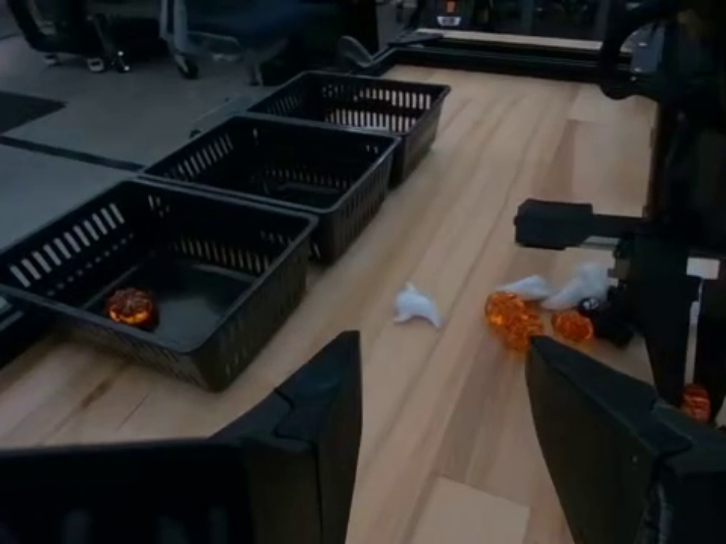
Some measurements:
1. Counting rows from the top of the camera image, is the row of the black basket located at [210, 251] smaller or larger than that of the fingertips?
Smaller.
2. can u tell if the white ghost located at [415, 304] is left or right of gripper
Left.
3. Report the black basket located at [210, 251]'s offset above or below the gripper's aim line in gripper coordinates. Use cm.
Down: 4.2cm.
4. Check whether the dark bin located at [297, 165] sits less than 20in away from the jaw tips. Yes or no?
Yes.
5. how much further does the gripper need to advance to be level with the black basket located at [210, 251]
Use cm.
About 22.0cm.
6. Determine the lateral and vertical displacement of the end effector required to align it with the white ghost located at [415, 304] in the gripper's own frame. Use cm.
Left: 1.6cm, then down: 5.9cm.
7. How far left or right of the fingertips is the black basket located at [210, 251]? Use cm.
Left: 15.5cm.
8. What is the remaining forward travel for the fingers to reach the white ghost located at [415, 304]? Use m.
About 0.171m.
